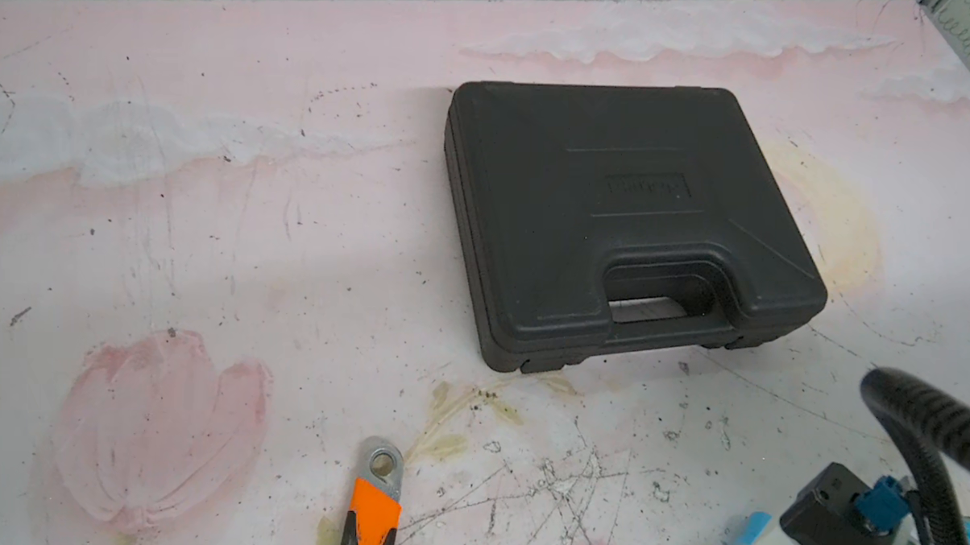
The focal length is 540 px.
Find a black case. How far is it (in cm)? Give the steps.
Location: (617, 196)
Opposite edges: (619, 87), (651, 348)
Span in the image = sqrt((651 - 619)^2 + (348 - 87)^2) = 263 px
True span: about 18.4 cm
Distance from the camera = focal length * true span / span in the image = 540 * 18.4 / 263 = 37.8 cm
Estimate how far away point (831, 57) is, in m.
0.591
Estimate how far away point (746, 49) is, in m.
0.566
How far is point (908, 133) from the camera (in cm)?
56.0
